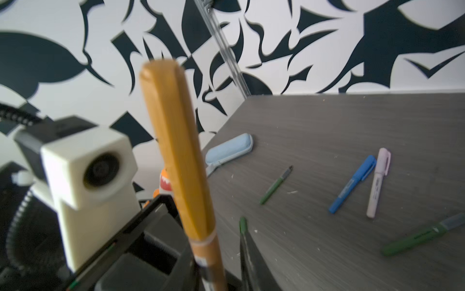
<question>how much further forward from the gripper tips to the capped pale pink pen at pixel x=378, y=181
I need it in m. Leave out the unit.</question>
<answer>0.177</answer>
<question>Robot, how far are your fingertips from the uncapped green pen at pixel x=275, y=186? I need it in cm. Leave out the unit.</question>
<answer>33.9</answer>
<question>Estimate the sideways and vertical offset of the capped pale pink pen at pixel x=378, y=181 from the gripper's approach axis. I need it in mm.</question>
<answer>right: 278; down: 96</answer>
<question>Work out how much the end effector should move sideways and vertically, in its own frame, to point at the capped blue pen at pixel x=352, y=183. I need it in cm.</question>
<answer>right: 24.7; down: 11.3</answer>
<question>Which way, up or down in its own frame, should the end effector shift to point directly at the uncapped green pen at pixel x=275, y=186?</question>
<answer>down</answer>
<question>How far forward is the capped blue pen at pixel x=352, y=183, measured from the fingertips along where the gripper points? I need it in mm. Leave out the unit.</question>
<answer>192</answer>
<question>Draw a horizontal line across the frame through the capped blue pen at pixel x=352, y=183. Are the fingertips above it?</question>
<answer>no</answer>
